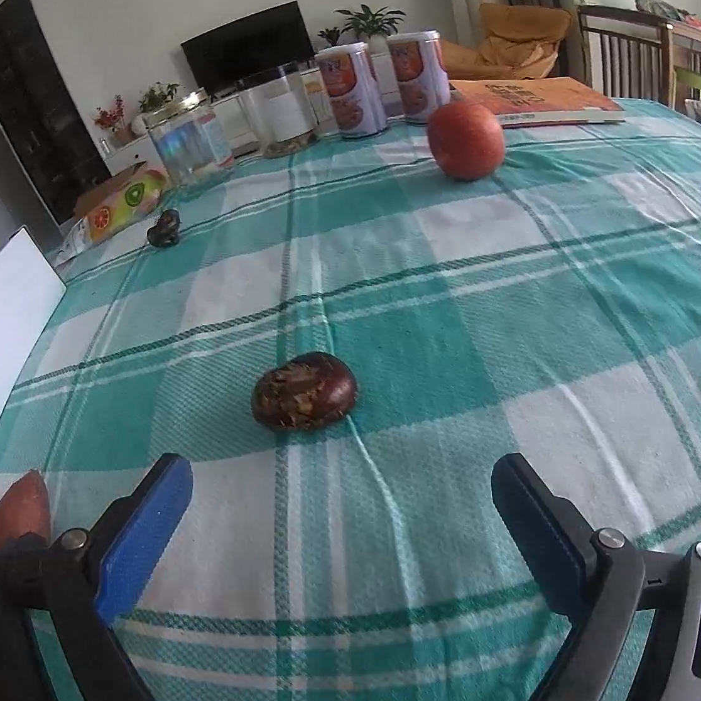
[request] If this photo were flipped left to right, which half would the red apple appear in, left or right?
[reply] left
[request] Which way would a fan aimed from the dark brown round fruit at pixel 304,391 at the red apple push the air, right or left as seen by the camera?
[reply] right
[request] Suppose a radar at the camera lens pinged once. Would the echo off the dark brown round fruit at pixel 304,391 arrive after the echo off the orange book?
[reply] no
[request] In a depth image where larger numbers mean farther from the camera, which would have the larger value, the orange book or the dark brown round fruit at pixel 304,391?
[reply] the orange book
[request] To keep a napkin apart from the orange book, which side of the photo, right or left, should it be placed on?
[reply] left
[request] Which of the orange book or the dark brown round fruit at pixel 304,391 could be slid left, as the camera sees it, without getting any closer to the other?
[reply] the dark brown round fruit
